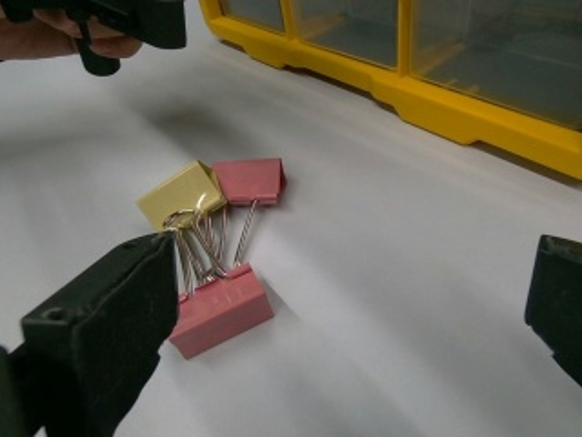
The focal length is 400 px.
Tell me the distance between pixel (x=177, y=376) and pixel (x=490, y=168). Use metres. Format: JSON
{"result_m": 0.192}

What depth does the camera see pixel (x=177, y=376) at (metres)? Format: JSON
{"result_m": 0.166}

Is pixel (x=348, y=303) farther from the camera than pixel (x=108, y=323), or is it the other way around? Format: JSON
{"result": "pixel (x=348, y=303)"}

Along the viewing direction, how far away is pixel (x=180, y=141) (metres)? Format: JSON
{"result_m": 0.298}

